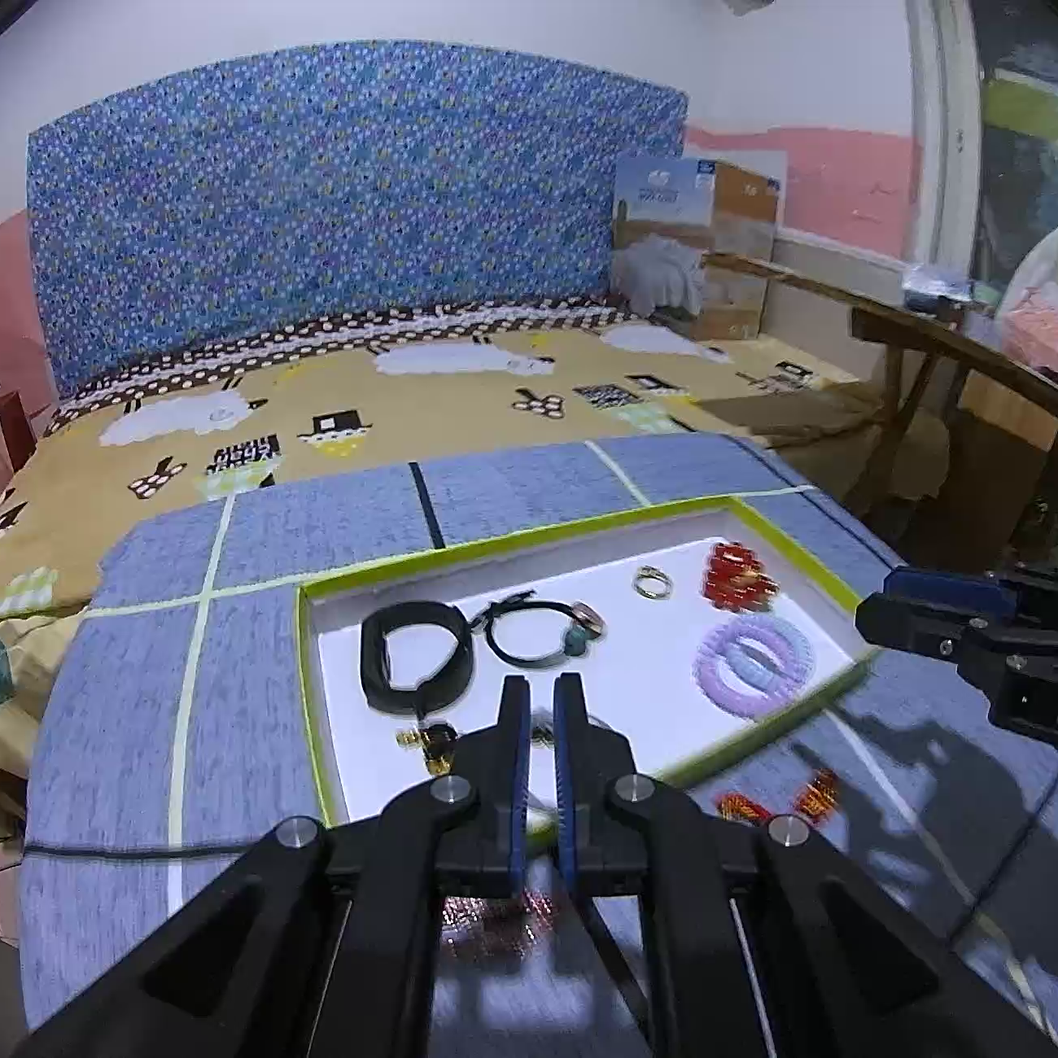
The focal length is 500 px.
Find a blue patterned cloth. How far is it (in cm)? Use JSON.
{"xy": [254, 192], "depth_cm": 82.5}
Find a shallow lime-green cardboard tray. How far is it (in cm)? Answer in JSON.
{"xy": [399, 567], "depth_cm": 25.0}
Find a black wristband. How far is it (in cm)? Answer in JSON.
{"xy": [453, 677], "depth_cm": 21.4}
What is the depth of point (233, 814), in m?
0.159
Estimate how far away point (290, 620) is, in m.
0.253
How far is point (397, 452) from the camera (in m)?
0.571
